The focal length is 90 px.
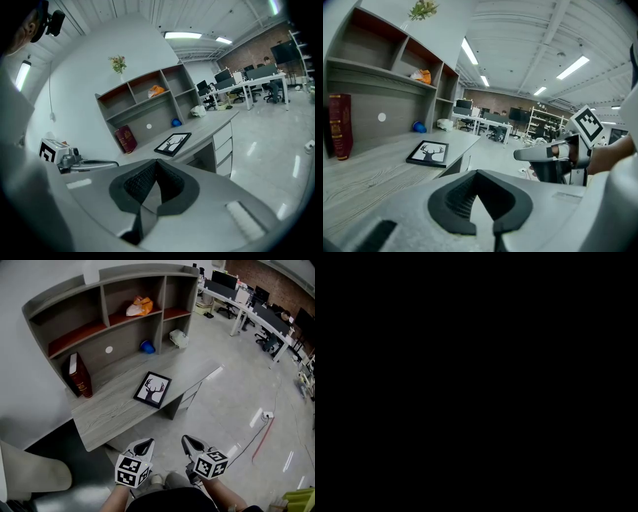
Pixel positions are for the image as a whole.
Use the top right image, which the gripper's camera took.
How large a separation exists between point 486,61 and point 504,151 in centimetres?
326.6

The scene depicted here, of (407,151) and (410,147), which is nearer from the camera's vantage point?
(407,151)

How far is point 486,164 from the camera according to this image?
5.531 ft

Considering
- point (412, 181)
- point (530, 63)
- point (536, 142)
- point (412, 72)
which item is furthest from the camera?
point (536, 142)

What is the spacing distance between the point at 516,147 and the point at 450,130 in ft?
10.010

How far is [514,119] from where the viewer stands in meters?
5.280

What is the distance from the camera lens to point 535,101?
508.0cm

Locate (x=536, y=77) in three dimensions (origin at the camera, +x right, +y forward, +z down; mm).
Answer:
(2329, 3009, -2025)

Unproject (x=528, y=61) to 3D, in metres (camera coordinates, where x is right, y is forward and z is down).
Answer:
(1.576, 2.268, -2.084)

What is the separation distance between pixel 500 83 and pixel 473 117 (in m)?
3.129

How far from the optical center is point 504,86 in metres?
4.968

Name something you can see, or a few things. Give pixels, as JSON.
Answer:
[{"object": "red book", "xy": [339, 126]}]

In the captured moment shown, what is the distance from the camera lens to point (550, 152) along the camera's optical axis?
124 millimetres

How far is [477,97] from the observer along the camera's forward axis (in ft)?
18.108

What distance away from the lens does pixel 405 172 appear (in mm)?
189

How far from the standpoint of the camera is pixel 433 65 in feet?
1.751

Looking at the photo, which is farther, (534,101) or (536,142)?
(534,101)

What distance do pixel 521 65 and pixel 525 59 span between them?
41.6 cm
